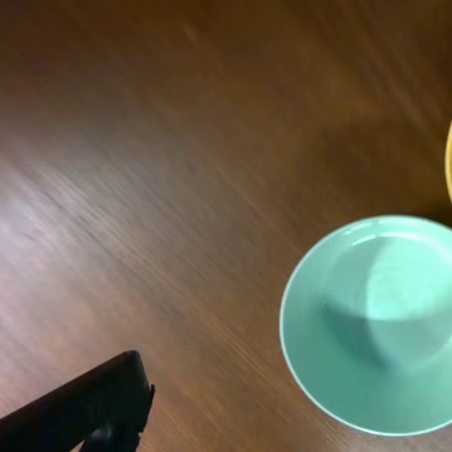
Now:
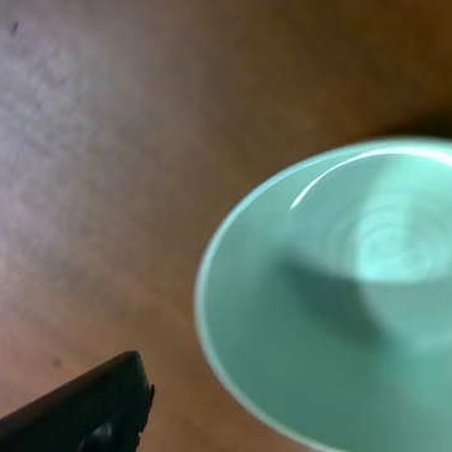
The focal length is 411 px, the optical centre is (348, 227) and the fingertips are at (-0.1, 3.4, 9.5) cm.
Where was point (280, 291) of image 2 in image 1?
[319, 324]
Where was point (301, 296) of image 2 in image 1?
[332, 330]
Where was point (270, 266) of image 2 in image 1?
[314, 306]
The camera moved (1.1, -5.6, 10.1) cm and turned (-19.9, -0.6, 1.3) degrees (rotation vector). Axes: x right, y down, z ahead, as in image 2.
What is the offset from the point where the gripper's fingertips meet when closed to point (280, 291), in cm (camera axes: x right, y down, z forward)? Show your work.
In image 1: (319, 324)
Lens distortion: small
With the camera's turn undone = (319, 324) rotated by (19.9, 0.6, -1.3) degrees = (324, 180)
Shift in y = 180 - 291 = -111 px
Pixels from centre = 180 - 227 = -47 px
Depth = (focal length × move down - pixels from centre × move ahead) / shift = (411 × (-5.6) - (-47) × 10.1) / (-111) = (-2301.6 - (-474.7)) / (-111) = -1826.9 / (-111) = 16.5 cm
Right of the camera = (x - centre x) × depth / focal length = (280 - 348) × 16.5 / 411 = -2.7 cm
Down from the camera = (y - centre y) × depth / focal length = (291 - 227) × 16.5 / 411 = 2.6 cm
From the fingertips = (right, down, depth) - fingertips = (-2.7, 2.6, 16.5) - (-0.1, 3.4, 9.5) = (-2.6, -0.8, 7.0) cm
Between the fingers? no
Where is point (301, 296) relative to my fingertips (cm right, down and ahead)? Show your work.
In image 1: (332, 330)
Lens distortion: small
With the camera's turn undone = (332, 330) rotated by (19.9, 0.6, -1.3) degrees = (337, 185)
Shift in y = 185 - 296 = -111 px
Pixels from centre = 185 - 227 = -42 px
Depth = (focal length × move down - pixels from centre × move ahead) / shift = (411 × (-5.6) - (-42) × 10.1) / (-111) = (-2301.6 - (-424.2)) / (-111) = -1877.4 / (-111) = 16.9 cm
Right of the camera = (x - centre x) × depth / focal length = (301 - 348) × 16.9 / 411 = -1.9 cm
Down from the camera = (y - centre y) × depth / focal length = (296 - 227) × 16.9 / 411 = 2.8 cm
From the fingertips = (right, down, depth) - fingertips = (-1.9, 2.8, 16.9) - (-0.1, 3.4, 9.5) = (-1.8, -0.6, 7.4) cm
Between the fingers? no
